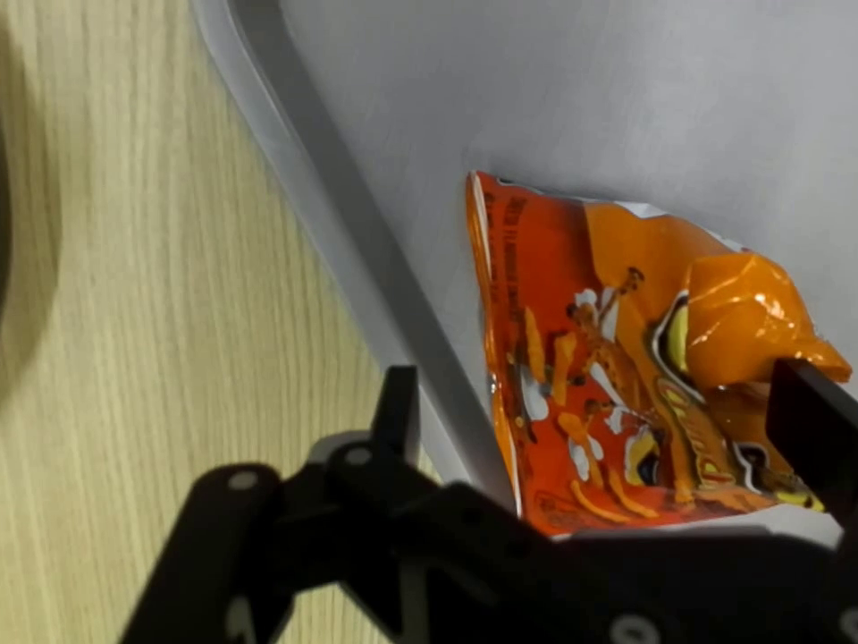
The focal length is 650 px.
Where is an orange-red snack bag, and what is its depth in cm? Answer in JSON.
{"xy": [646, 318], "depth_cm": 15.2}
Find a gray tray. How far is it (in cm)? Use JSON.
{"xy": [820, 123], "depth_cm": 19.8}
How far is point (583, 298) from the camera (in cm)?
16.7
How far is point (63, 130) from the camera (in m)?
0.199
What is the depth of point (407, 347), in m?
0.202
